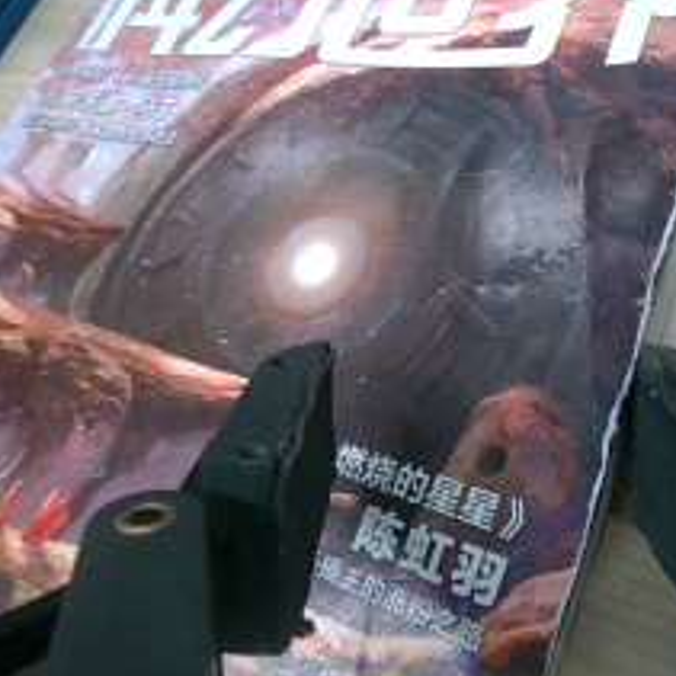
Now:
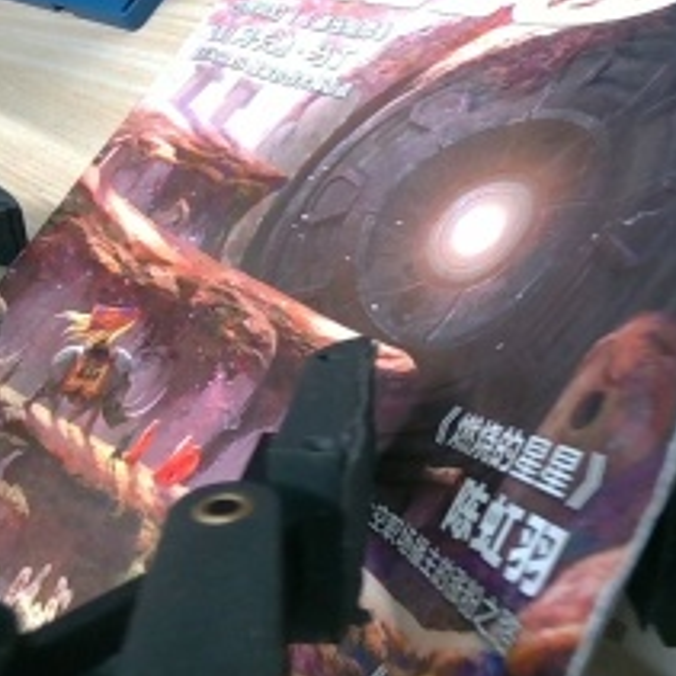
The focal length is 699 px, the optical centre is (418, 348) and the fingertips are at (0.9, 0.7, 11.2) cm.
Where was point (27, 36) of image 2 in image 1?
out of view
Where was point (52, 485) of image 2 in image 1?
out of view
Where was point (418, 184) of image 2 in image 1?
[249, 220]
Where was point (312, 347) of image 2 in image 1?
[169, 385]
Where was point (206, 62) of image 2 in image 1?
[37, 128]
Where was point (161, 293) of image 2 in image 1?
[12, 356]
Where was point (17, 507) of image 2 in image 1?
out of view
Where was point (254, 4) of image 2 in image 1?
[80, 68]
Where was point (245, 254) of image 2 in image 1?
[90, 306]
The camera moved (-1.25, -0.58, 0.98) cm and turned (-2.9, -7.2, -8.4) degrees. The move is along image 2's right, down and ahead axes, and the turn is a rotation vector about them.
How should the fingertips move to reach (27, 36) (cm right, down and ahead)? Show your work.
Match in image 1: out of view, so can't triangulate
Depth by eye: about 24.4 cm
Right of the camera: about -13.8 cm
Down from the camera: about -11.0 cm
From the fingertips = (right, down, depth) - fingertips = (-13.8, -11.0, 24.4) - (0.9, 0.7, 11.2) = (-14.7, -11.7, 13.2) cm
Would closing now pinch that exact spot? no
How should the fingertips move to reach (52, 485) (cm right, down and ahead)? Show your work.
Match in image 1: out of view, so can't triangulate
Depth by eye: about 14.4 cm
Right of the camera = (x - centre x) * depth / focal length = (52 - 418) * 14.4 / 699 = -7.5 cm
Down from the camera = (y - centre y) * depth / focal length = (485 - 348) * 14.4 / 699 = 2.8 cm
From the fingertips = (right, down, depth) - fingertips = (-7.5, 2.8, 14.4) - (0.9, 0.7, 11.2) = (-8.4, 2.1, 3.2) cm
Would closing now pinch that exact spot? no
